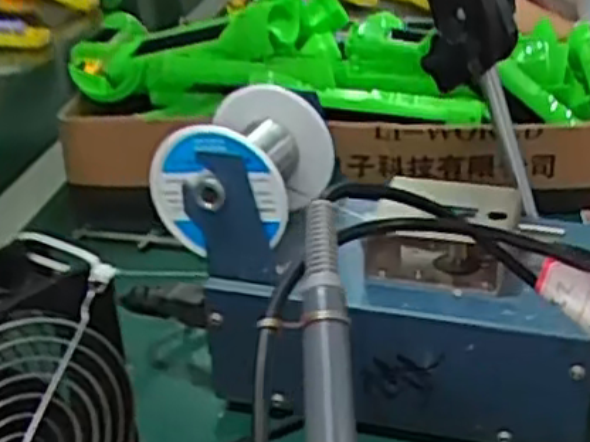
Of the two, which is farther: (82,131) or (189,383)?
(82,131)

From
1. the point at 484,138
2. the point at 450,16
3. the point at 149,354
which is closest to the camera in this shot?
the point at 450,16

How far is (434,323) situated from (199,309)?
117 mm

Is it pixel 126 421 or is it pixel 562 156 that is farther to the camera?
pixel 562 156

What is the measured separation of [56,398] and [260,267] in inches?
4.49

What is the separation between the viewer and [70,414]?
1.105 feet

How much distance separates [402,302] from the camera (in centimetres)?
39.2

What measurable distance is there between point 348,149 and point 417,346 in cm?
25.5

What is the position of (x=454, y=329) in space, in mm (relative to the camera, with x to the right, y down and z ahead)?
(68, 46, 378)

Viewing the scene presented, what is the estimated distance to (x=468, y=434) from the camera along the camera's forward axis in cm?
39.8

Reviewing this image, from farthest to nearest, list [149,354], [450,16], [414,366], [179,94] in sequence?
[179,94], [149,354], [450,16], [414,366]

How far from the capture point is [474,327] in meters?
0.376

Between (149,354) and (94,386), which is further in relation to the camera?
(149,354)

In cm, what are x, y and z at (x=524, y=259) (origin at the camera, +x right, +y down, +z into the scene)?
(8.4, 1.4, 32.3)

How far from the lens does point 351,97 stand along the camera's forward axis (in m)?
0.624

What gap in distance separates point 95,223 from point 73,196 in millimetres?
33

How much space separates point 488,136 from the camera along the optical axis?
608 millimetres

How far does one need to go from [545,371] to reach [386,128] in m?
0.276

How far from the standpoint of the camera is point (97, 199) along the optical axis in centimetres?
65.3

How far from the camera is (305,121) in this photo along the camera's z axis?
1.444ft

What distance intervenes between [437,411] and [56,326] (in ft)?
0.565

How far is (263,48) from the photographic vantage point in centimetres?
67.4

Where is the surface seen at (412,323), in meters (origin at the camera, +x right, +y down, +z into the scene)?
(0.051, 0.045, 0.384)
